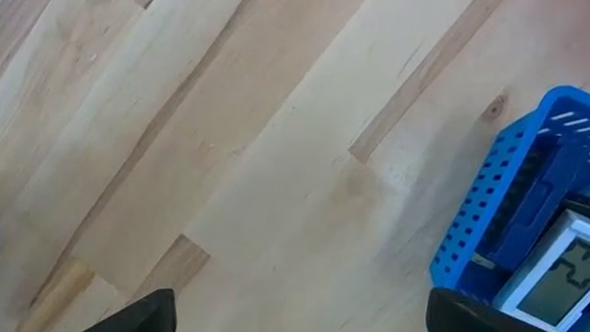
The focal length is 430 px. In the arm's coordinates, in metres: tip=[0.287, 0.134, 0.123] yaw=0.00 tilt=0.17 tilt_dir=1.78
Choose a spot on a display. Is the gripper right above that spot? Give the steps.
Display: at (572, 269)
Where the gripper would land: (293, 220)
Offset right in the picture: about 0.136 m
Offset up in the picture: about -0.017 m
Picture right, in the arm's axes = (cos(yaw), sin(yaw)) = (cos(0.00), sin(0.00)) = (1.000, 0.000)
Picture up, in the arm's axes = (-sin(yaw), cos(yaw)) = (0.000, 1.000)
Move = offset right * picture right + offset up * picture up = 0.136 * (1.000, 0.000) + (-0.017) * (0.000, 1.000) = (0.136, -0.017) m
New position = tip + move = (0.287, 0.134) + (0.136, -0.017) = (0.423, 0.117) m
Distance to move = sqrt(0.136^2 + (-0.017)^2) = 0.137 m
Lined up (within 0.02 m)? 0.137 >= 0.02, so no
